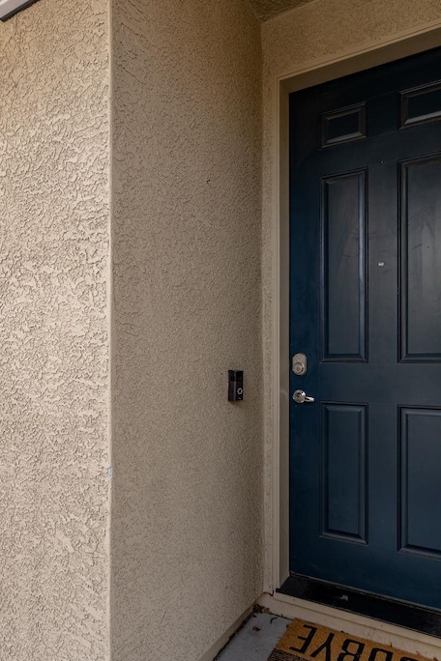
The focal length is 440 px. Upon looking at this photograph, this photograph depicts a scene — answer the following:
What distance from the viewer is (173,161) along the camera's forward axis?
1555mm

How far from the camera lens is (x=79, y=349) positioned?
128cm

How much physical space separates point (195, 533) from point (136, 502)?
0.40 meters

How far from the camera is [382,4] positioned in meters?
1.99

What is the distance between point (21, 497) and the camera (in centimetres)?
137

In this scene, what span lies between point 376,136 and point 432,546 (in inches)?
71.4

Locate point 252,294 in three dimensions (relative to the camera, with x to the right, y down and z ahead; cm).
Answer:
(15, -16, 208)

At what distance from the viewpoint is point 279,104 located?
2.19 m

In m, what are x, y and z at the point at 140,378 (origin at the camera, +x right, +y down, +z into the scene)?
(-0.25, 0.15, 1.34)

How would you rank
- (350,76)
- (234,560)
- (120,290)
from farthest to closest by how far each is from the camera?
1. (350,76)
2. (234,560)
3. (120,290)

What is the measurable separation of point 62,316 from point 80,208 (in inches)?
12.7

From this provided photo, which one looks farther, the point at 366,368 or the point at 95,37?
the point at 366,368

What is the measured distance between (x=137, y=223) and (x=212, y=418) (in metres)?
0.79

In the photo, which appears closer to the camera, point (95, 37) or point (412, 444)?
point (95, 37)

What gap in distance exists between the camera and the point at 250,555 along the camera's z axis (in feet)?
6.41

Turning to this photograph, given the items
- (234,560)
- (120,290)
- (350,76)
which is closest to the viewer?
(120,290)

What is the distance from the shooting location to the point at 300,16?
7.10ft

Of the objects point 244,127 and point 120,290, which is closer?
point 120,290

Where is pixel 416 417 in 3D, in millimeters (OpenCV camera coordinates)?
(847, 383, 1908)

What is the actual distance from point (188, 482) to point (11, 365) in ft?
2.40

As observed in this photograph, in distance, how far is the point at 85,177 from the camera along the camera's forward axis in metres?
1.30

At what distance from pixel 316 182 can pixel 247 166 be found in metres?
0.37

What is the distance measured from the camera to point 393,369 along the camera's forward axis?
1962mm
